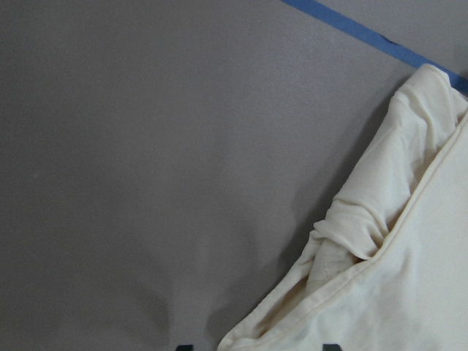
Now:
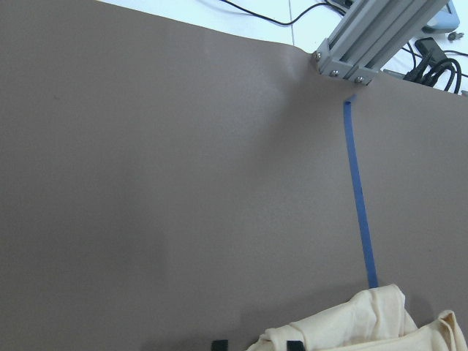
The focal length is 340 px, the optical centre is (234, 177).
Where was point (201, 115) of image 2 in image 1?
out of view
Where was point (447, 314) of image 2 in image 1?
out of view
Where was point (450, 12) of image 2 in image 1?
out of view
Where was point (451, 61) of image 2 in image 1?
out of view
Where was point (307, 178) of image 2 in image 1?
out of view
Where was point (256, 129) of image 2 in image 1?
out of view
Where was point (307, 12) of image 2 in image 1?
out of view
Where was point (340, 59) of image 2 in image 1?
out of view
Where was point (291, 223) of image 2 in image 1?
out of view
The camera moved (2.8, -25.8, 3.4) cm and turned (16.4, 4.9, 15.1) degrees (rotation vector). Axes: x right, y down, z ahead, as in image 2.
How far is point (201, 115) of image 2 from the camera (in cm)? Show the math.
Same point in image 1: out of view, so can't triangulate
Estimated depth ≈ 31.0 cm
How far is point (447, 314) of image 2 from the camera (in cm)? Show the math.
Same point in image 1: out of view, so can't triangulate
Estimated depth ≈ 30.1 cm
